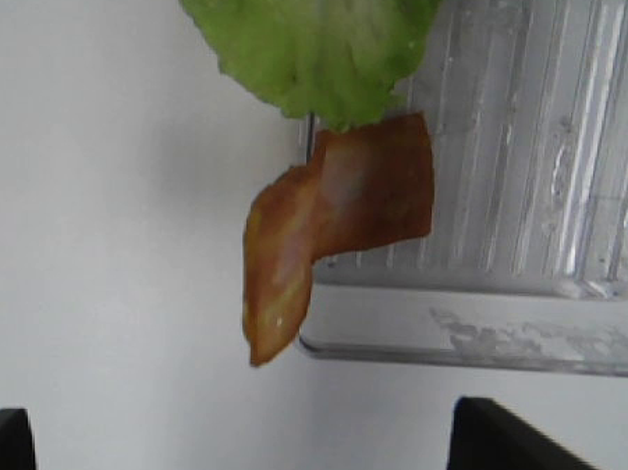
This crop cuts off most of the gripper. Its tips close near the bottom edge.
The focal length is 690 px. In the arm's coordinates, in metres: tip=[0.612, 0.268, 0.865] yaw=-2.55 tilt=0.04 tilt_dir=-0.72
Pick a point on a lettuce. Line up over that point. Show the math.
Lettuce: pixel (316, 31)
Spot straight below the gripper: (236, 347)
Error right in the image ≈ 0.019 m
Error up in the image ≈ 0.071 m
Image right, in the arm's axes = (cos(yaw), sin(yaw)) = (cos(-2.55), sin(-2.55)) = (-0.830, -0.558)
Image up, in the arm's axes = (-sin(yaw), cos(yaw)) = (0.558, -0.830)
Move = error right × image right + error up × image up = 0.019 × (-0.830, -0.558) + 0.071 × (0.558, -0.830) = (0.024, -0.070) m
New position = tip + move = (0.612, 0.268) + (0.024, -0.070) = (0.636, 0.198) m
Distance to move = √(0.024² + (-0.070)²) = 0.074 m
Lined up before the move (within 0.02 m)? 0.074 ≥ 0.02, so no
